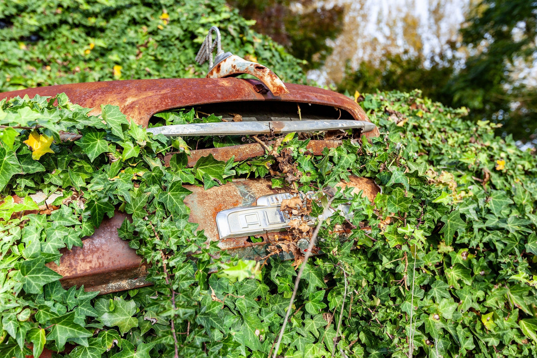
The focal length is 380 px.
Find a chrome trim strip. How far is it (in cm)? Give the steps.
Pixel: (259, 127)
Endpoints: (148, 130), (372, 124)
Size in pixels = √((372 - 148)² + (130 - 124)²) = 224 px
Physical size ≈ 61.0 cm
Depth = focal length × physical size / size in pixels = 380 × 61.0 / 224 = 103.5 cm
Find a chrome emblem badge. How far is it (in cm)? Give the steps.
Pixel: (258, 217)
Endpoints: (216, 225), (347, 205)
Size in pixels = √((347 - 216)² + (225 - 205)²) = 133 px
Physical size ≈ 32.9 cm
Depth = focal length × physical size / size in pixels = 380 × 32.9 / 133 = 94.0 cm
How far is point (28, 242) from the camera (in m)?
0.80
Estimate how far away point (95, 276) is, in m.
0.83
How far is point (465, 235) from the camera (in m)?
1.24
